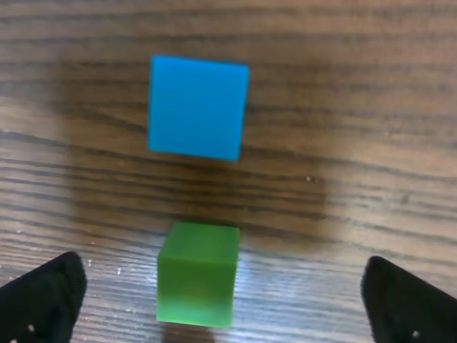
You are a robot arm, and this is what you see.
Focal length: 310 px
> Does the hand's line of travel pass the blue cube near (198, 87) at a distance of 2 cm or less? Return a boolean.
false
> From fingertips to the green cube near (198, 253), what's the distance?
1 cm
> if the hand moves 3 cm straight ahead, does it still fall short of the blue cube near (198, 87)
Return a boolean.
false
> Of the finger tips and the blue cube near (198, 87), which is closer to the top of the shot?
the blue cube near (198, 87)
